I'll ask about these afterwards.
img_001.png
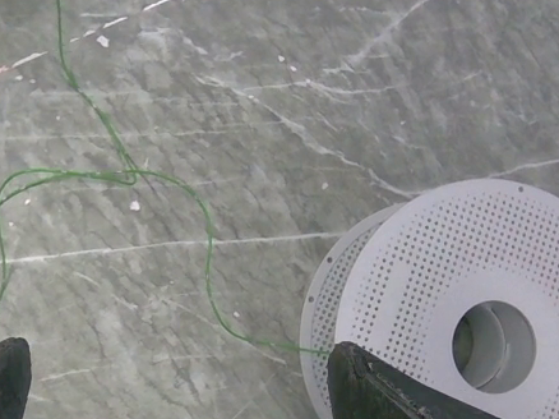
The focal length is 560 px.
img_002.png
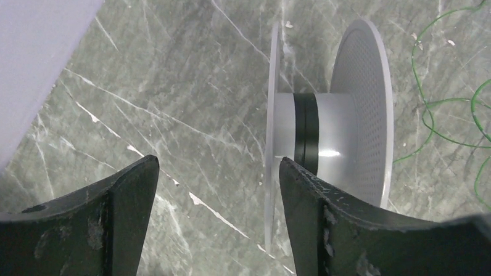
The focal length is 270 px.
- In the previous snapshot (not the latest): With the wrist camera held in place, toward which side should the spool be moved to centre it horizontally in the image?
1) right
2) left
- 2) left
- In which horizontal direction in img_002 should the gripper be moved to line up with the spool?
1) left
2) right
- 2) right
